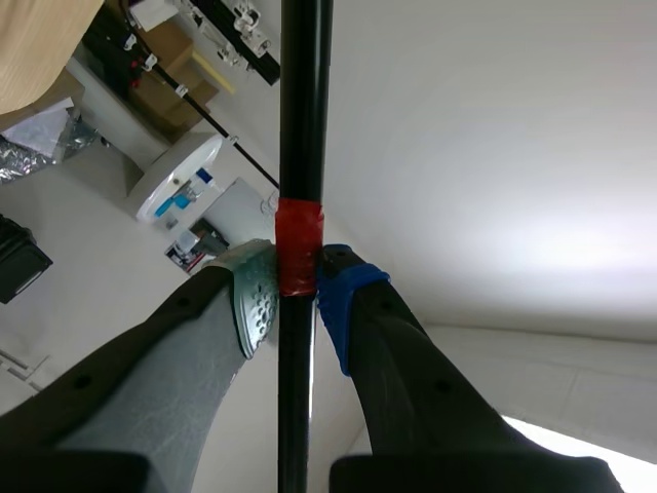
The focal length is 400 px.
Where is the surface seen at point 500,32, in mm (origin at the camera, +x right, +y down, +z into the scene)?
(478, -612, 1147)

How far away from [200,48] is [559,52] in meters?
1.687

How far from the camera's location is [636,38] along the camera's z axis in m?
0.934

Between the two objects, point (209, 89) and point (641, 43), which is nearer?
point (641, 43)

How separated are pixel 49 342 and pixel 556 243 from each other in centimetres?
240.9

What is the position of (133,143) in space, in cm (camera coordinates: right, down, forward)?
(-96.5, -48.5, 191.3)

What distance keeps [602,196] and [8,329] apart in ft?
8.509

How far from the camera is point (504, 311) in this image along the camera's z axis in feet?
7.203

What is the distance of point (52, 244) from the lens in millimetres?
2028

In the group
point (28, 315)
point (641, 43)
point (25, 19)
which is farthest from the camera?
point (28, 315)

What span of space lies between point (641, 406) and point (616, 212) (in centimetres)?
82.6

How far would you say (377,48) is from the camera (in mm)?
1438

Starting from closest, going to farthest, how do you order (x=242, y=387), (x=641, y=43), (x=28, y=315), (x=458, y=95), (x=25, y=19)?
(x=25, y=19) < (x=641, y=43) < (x=458, y=95) < (x=28, y=315) < (x=242, y=387)

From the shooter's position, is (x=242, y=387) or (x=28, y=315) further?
(x=242, y=387)

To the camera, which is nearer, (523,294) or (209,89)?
(523,294)

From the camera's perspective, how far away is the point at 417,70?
4.594 feet

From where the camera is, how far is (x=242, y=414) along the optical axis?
2411mm

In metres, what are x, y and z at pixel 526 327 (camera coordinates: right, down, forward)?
(1.043, 0.453, 2.180)

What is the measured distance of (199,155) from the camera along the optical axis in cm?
201.6

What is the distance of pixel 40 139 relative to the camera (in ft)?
5.366

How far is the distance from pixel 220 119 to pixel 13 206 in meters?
1.149

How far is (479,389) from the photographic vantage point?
2207mm

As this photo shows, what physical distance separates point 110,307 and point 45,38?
2123 mm
